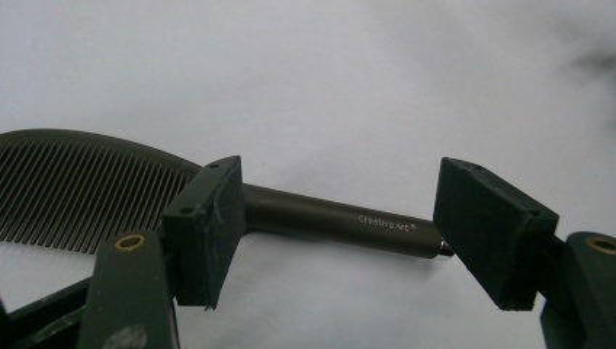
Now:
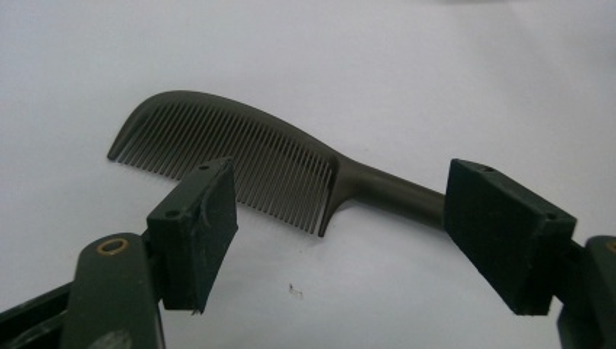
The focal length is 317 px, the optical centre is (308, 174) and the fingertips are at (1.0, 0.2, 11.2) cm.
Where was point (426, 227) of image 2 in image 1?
[340, 245]
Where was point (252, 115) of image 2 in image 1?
[119, 149]
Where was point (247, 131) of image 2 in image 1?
[115, 169]
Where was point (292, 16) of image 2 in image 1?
[176, 21]
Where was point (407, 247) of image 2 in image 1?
[318, 268]
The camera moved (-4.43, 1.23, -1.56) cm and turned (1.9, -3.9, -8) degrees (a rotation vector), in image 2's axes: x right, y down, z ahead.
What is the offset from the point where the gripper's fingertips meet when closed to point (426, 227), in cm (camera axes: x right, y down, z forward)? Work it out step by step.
In image 1: (340, 245)
Lens distortion: small
Corrected for the turn = (340, 245) rotated by (-1.9, 3.9, 8) degrees = (351, 262)
Shift in x = 351 - 426 = -75 px
Pixels from centre = 351 - 308 = 43 px
Depth = (focal length × move right - pixels from centre × move ahead) / shift = (317 × (-4.43) - 43 × (-1.56)) / (-75) = (-1404.31 - (-67.08)) / (-75) = -1337.23 / (-75) = 17.8 cm
Right of the camera = (x - centre x) × depth / focal length = (426 - 308) × 17.8 / 317 = 6.6 cm
Down from the camera = (y - centre y) × depth / focal length = (227 - 174) × 17.8 / 317 = 3.0 cm
From the fingertips = (right, down, depth) - fingertips = (6.6, 3.0, 17.8) - (1.0, 0.2, 11.2) = (5.6, 2.8, 6.6) cm
If I closed now, would that point be between the fingertips? no
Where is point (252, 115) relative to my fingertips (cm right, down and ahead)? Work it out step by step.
In image 1: (119, 149)
Lens distortion: small
Corrected for the turn = (119, 149) rotated by (-1.9, 3.9, 8) degrees = (152, 137)
Shift in x = 152 - 252 = -100 px
Pixels from centre = 152 - 308 = -156 px
Depth = (focal length × move right - pixels from centre × move ahead) / shift = (317 × (-4.43) - (-156) × (-1.56)) / (-100) = (-1404.31 - 243.36) / (-100) = -1647.67 / (-100) = 16.5 cm
Right of the camera = (x - centre x) × depth / focal length = (252 - 308) × 16.5 / 317 = -2.9 cm
Down from the camera = (y - centre y) × depth / focal length = (115 - 174) × 16.5 / 317 = -3.1 cm
From the fingertips = (right, down, depth) - fingertips = (-2.9, -3.1, 16.5) - (1.0, 0.2, 11.2) = (-3.9, -3.3, 5.3) cm
If I closed now, would that point be between the fingertips? no
